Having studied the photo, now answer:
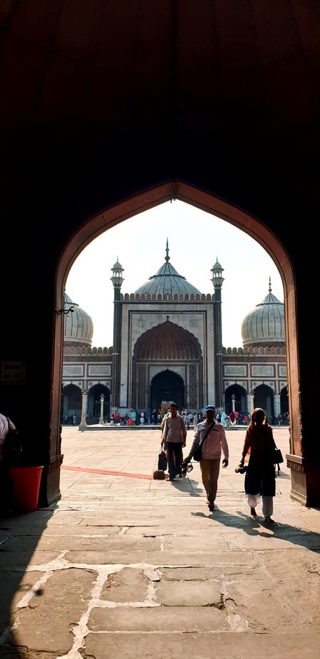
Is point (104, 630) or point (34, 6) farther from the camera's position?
point (34, 6)

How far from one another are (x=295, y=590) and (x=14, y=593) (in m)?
1.69

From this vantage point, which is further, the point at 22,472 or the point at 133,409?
the point at 133,409

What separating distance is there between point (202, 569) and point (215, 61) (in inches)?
197

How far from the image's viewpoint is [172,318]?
105 feet

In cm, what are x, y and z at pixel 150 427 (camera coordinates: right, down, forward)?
(-48, 515, 2503)

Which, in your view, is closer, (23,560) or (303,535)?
(23,560)

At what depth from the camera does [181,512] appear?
5000 mm

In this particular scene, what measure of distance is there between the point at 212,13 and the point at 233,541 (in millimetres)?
5047

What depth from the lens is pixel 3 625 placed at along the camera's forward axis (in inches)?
95.2

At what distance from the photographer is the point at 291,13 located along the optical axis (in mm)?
4707

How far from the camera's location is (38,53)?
4914 mm

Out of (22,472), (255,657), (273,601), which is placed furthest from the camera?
(22,472)

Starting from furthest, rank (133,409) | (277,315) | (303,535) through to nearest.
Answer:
(277,315)
(133,409)
(303,535)

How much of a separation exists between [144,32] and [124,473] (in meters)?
6.28

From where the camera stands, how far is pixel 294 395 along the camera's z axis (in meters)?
5.70

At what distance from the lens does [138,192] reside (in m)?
6.14

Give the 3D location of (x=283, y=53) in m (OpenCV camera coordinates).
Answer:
(1.30, -2.91, 5.03)

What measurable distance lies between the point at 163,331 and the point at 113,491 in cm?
2658

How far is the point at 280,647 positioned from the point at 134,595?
3.00 feet

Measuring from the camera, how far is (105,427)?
2541 centimetres

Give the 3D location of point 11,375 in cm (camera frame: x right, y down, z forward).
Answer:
(-165, 51, 531)

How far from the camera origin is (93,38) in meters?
4.95
